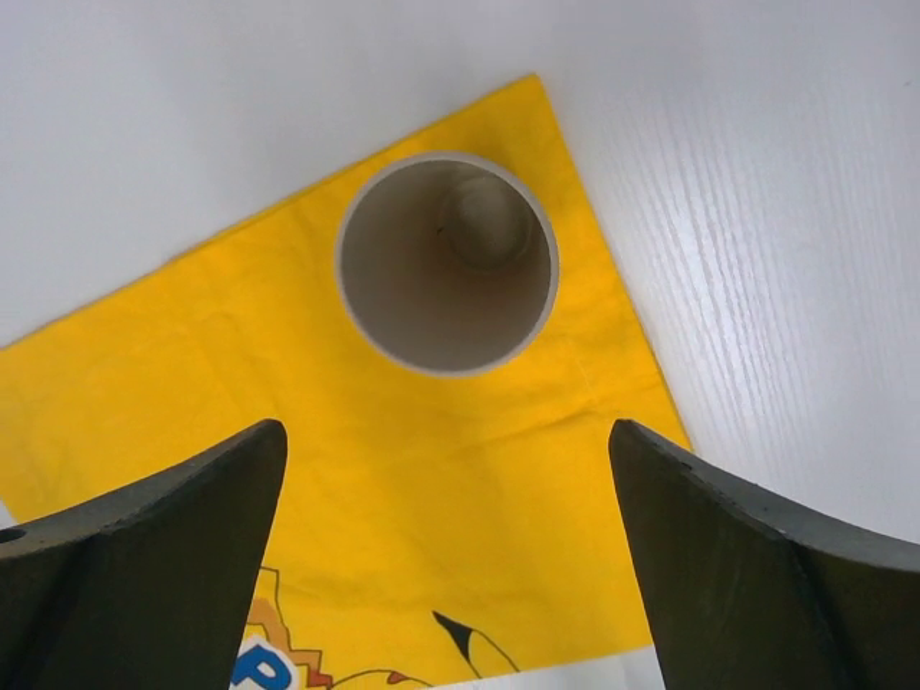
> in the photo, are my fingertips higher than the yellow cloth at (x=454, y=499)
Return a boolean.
True.
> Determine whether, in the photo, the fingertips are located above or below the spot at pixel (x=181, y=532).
In the photo, the fingertips are above the spot at pixel (x=181, y=532).
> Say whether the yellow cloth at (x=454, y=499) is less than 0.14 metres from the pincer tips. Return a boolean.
false
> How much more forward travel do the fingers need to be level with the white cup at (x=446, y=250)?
Estimated 184 millimetres.
